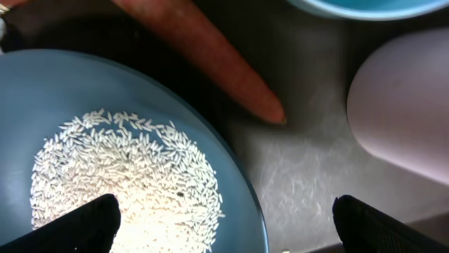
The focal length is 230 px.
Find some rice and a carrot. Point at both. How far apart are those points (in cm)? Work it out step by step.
Rice: pixel (97, 161), depth ≈ 15.6 cm
Carrot: pixel (173, 17), depth ≈ 11.6 cm
Offset in the image plane ≈ 10.1 cm
Depth offset = 15.6 - 11.6 = 4.0 cm
Straight-line distance = √(offset in the image plane² + depth offset²) = √(10.1² + 4.0²) = 10.9 cm
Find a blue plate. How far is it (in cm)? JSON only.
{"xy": [59, 84], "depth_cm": 13.2}
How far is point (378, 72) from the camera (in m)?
0.117
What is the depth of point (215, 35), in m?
0.120
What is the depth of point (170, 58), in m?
0.141
